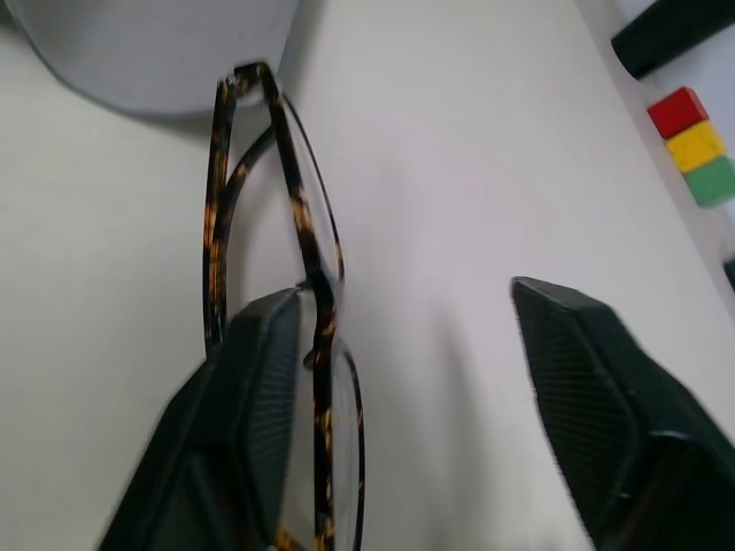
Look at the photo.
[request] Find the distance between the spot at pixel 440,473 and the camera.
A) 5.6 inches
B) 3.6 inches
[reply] A
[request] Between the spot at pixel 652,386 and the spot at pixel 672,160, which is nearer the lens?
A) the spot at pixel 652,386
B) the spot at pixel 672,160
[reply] A
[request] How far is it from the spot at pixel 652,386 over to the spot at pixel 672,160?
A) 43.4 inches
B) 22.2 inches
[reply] B
